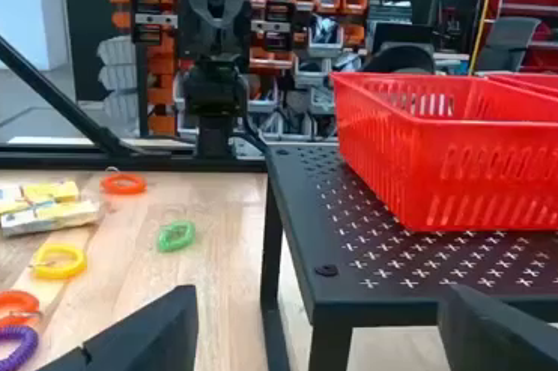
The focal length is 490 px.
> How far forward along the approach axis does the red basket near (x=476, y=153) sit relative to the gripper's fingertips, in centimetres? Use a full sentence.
Projected onto the approach axis, the distance from the fingertips to the red basket near (x=476, y=153) comes to 10.8 centimetres.
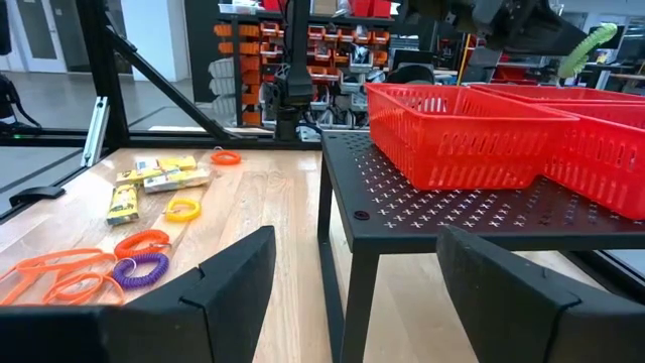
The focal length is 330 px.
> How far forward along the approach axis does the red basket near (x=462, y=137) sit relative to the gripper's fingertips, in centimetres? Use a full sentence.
Projected onto the approach axis, the distance from the fingertips to the red basket near (x=462, y=137) comes to 10.9 centimetres.
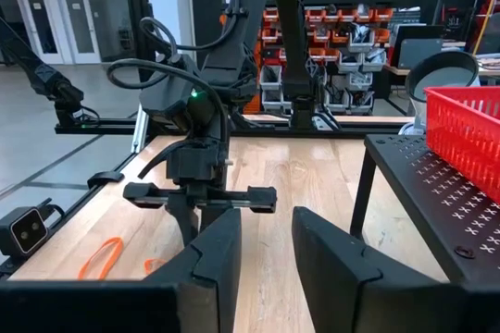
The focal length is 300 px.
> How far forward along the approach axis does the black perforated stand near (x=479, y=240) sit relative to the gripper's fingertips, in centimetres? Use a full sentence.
Projected onto the approach axis, the distance from the fingertips to the black perforated stand near (x=479, y=240) comes to 5.4 centimetres.
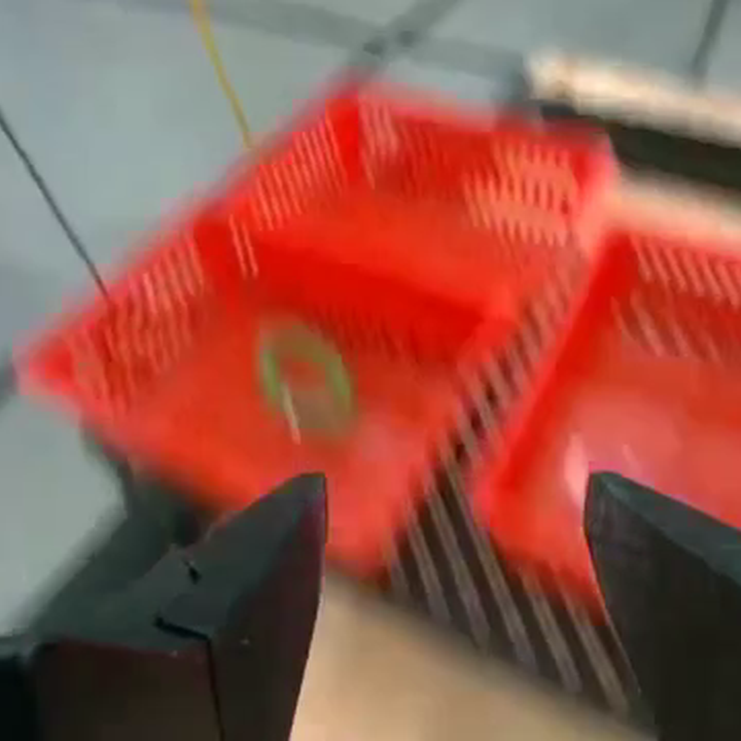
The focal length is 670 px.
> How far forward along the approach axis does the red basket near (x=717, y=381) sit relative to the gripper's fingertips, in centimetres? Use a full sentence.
Projected onto the approach axis, the distance from the fingertips to the red basket near (x=717, y=381) comes to 16.6 centimetres.
